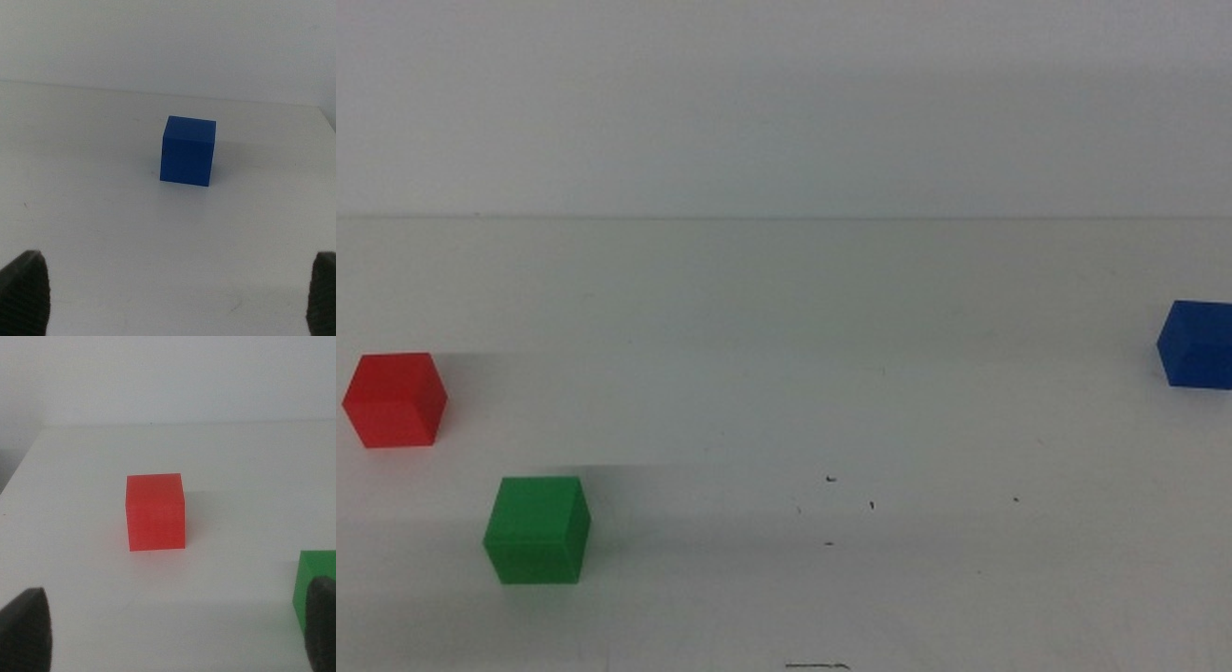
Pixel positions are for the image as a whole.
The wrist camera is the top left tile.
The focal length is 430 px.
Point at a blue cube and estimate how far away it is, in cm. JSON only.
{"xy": [189, 149], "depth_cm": 42.1}
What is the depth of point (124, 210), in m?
0.394
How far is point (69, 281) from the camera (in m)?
0.315
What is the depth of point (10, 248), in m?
0.341
